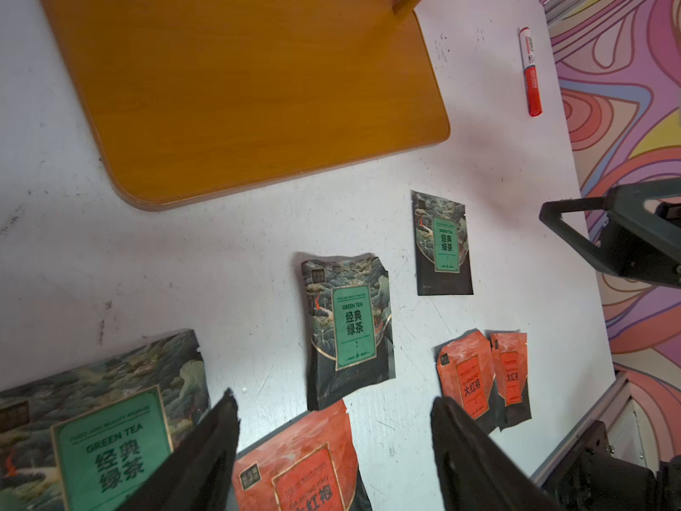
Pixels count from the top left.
Looking down the gripper's axis, the fingertips are behind the green label located at column 113, row 448 by 0.011 m.
The sideways correction needed to align the end effector with the green label located at column 113, row 448 is 0.096 m to the left.
